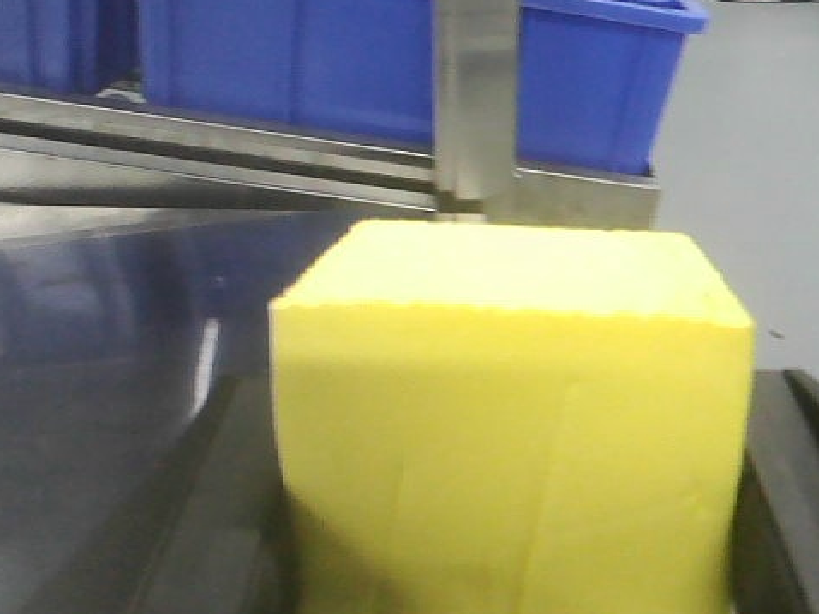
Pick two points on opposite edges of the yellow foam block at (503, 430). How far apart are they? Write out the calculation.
Real size ≈ 4.8 cm
Opposite edges: (274, 430), (744, 430)
Size in the image = 744 - 274 = 470 px
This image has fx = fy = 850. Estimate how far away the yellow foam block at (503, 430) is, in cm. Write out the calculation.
Depth = focal length · real size / size in the image = 850 · 4.8 / 470 = 8.7 cm
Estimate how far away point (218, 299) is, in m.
0.548
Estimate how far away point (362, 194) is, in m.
0.695
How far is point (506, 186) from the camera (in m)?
0.684
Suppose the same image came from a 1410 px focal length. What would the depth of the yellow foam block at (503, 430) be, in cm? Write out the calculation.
Depth = focal length · real size / size in the image = 1410 · 4.8 / 470 = 14.4 cm
